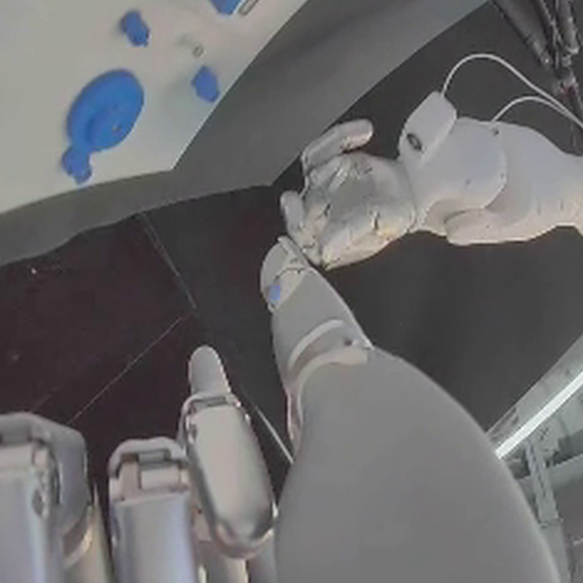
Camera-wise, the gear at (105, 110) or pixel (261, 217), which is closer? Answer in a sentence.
The gear at (105, 110) is closer.
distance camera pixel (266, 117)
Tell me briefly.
Roughly 0.49 m.
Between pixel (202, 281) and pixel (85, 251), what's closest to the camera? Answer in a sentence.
I'd say pixel (85, 251).
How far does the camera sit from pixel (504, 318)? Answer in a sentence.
I'd say 1.06 m.
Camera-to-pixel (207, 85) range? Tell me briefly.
Close to 0.29 m.
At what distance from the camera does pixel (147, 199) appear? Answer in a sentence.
I'd estimate 0.43 m.
